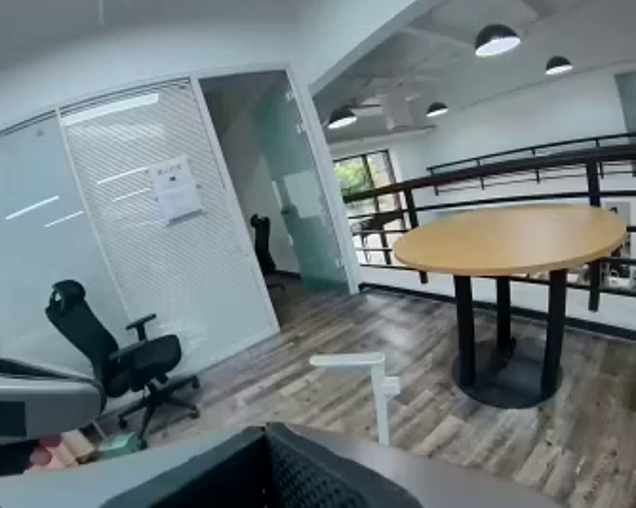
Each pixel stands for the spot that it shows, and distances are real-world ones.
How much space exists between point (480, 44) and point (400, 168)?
18.568ft

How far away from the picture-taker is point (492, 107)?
20.797 feet

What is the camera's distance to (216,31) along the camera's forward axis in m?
2.26

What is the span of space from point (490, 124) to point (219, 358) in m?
7.84

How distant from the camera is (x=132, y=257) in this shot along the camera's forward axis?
74.82 inches

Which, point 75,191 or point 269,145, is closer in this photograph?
point 75,191

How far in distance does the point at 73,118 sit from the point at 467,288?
280.1 cm

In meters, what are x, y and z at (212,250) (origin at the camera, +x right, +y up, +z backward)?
(-0.864, 0.040, -2.261)

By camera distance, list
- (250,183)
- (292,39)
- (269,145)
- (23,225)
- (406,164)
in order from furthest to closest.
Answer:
(406,164), (250,183), (269,145), (292,39), (23,225)

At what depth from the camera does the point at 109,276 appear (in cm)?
179.7

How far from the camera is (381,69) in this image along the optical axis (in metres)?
5.76

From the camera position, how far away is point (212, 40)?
7.381ft

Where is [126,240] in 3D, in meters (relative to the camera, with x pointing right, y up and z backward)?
(-1.430, 0.126, -1.880)

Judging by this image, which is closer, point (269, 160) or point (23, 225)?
point (23, 225)

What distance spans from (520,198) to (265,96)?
2645 millimetres

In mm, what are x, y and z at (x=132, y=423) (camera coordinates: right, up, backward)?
(-1279, -1192, -1553)

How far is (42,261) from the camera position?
151.3 centimetres

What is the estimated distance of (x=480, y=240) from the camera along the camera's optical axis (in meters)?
1.12

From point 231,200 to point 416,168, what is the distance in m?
7.41

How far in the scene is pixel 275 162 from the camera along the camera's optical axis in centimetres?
332.5

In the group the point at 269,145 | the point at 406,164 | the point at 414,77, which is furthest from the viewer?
the point at 406,164

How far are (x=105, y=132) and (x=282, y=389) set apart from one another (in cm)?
231.8

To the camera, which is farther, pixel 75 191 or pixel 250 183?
pixel 250 183
